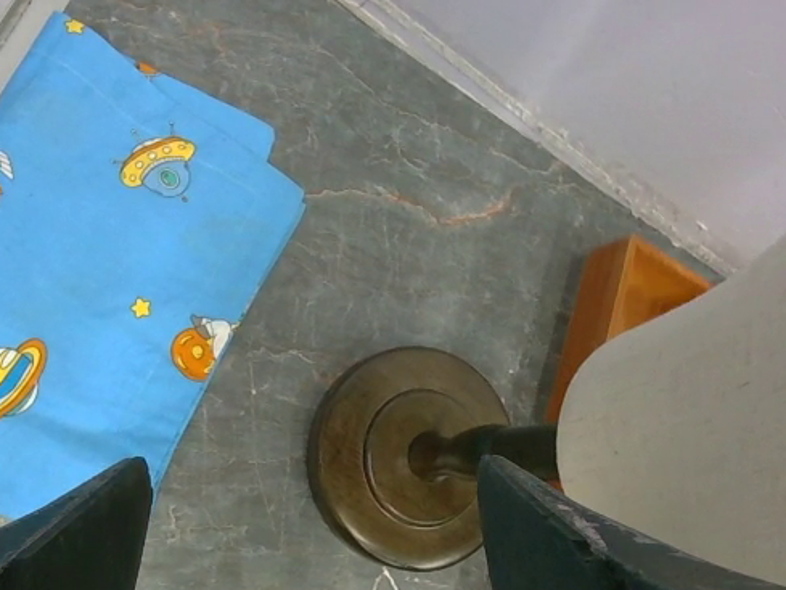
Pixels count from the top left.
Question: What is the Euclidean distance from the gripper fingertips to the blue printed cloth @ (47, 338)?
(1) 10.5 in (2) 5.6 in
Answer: 1

